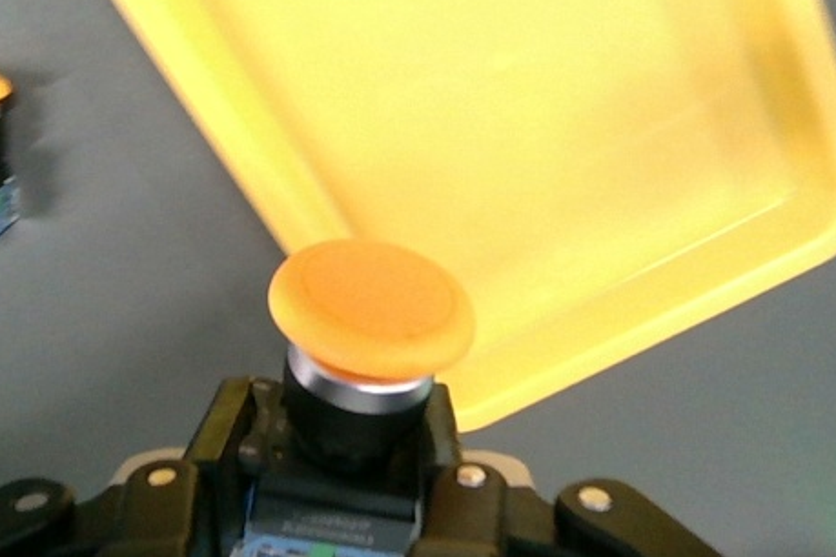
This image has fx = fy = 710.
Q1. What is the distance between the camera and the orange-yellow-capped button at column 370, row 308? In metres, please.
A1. 0.132 metres

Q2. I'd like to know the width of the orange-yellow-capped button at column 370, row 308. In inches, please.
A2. 1.5 inches

